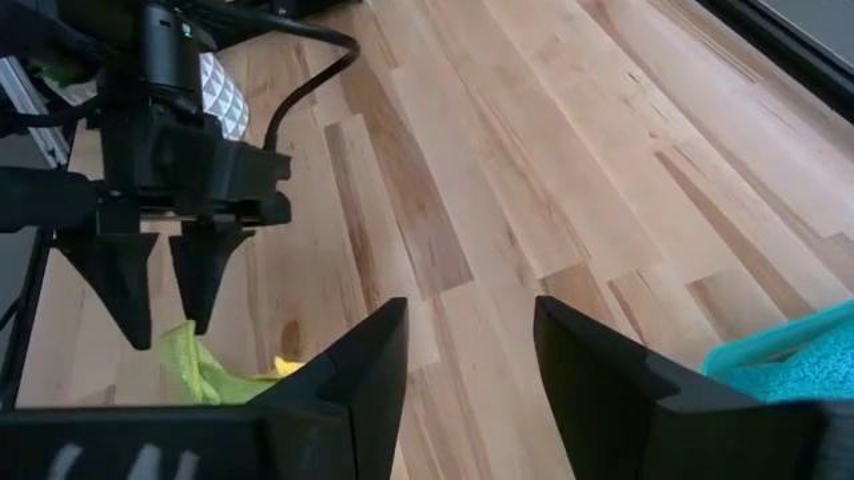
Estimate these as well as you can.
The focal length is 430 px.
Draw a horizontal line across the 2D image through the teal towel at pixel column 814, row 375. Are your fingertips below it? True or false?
False.
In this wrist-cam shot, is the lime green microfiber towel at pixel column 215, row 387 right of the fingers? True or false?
False.
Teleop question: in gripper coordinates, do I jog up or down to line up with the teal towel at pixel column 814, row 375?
Down.
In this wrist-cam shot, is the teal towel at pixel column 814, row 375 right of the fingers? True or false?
True.
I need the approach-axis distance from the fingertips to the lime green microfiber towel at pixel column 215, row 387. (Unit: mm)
Roughly 151 millimetres.
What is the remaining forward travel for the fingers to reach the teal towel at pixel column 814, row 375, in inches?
Roughly 4 inches.
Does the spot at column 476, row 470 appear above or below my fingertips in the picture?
Below.
